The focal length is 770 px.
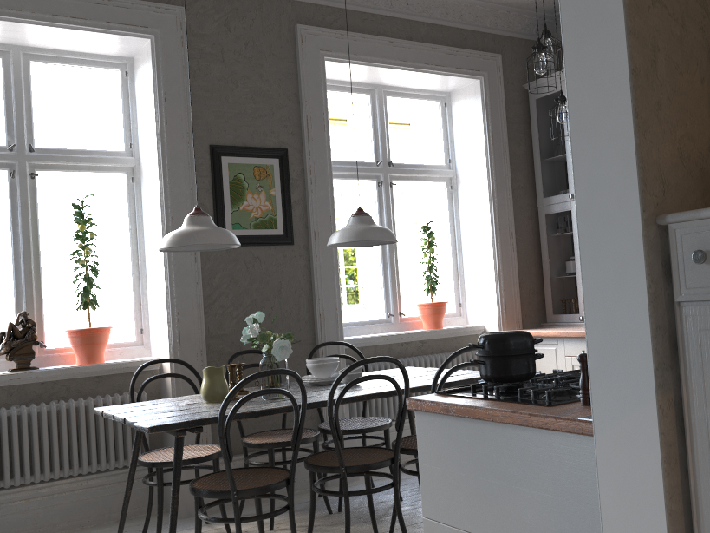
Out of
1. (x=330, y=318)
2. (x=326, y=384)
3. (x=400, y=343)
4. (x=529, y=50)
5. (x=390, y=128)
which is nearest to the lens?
(x=326, y=384)

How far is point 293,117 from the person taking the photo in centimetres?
497

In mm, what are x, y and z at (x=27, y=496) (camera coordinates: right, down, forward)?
(-1763, 1239, 4171)

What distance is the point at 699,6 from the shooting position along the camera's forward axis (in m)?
1.68

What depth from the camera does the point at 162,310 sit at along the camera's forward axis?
4519mm

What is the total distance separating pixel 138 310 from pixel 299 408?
1808 mm

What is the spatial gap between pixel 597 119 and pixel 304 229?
3.44 metres

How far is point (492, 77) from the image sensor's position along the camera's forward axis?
19.2 ft

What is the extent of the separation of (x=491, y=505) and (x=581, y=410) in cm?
38

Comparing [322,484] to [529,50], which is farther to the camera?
[529,50]

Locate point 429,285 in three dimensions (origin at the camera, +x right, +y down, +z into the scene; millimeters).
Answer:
(564, 141, 5795)

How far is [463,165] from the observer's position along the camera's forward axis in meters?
6.03

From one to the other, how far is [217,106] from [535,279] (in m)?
2.80

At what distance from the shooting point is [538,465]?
188 centimetres

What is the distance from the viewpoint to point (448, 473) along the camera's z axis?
219 cm

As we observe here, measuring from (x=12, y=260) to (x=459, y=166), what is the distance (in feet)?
10.9

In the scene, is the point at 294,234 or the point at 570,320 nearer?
the point at 294,234

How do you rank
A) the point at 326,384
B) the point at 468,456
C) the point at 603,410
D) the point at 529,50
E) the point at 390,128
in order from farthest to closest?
the point at 390,128 → the point at 529,50 → the point at 326,384 → the point at 468,456 → the point at 603,410

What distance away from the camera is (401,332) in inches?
221

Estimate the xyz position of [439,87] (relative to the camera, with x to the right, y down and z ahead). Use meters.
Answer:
(0.65, -1.39, 5.96)

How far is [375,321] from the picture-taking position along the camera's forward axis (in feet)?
18.5

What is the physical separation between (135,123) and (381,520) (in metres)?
2.79

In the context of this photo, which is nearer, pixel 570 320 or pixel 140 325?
pixel 140 325
